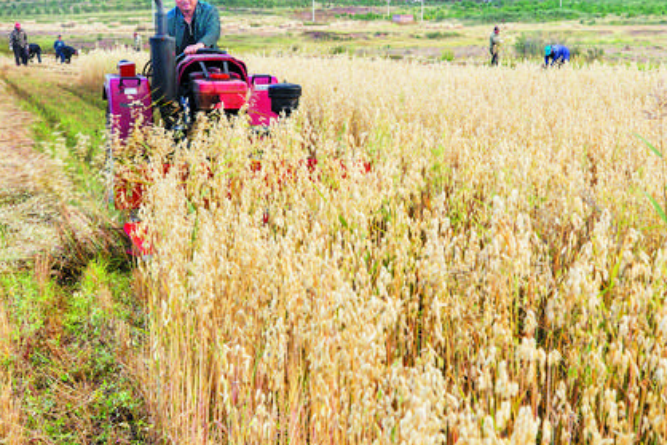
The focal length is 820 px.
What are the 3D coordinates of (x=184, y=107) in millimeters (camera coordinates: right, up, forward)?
(-1202, 930, 6782)

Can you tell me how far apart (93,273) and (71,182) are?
295cm

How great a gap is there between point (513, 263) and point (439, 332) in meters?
0.47

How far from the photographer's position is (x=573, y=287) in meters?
2.64

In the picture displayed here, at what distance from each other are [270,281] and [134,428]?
0.90 metres

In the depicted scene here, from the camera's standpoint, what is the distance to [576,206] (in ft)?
12.3

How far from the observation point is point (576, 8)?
7793 cm

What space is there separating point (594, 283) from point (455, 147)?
3712 millimetres

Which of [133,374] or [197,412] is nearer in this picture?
[197,412]

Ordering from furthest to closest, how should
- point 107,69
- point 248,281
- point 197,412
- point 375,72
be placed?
point 107,69
point 375,72
point 248,281
point 197,412

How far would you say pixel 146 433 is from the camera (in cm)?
359

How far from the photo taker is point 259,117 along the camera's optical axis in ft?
22.5

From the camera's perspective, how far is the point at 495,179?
509 cm

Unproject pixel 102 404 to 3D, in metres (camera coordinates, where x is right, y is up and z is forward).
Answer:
(-1.06, -0.84, 3.85)

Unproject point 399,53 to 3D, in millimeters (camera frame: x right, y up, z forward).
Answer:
(2839, 7191, 34915)

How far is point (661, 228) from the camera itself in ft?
13.0

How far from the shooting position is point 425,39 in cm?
4976

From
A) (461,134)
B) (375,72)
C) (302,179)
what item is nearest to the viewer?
(302,179)

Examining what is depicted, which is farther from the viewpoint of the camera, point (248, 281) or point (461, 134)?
point (461, 134)

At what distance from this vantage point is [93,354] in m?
4.40

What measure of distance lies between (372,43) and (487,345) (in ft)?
142

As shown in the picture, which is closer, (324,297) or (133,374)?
(324,297)

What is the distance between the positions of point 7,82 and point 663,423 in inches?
902
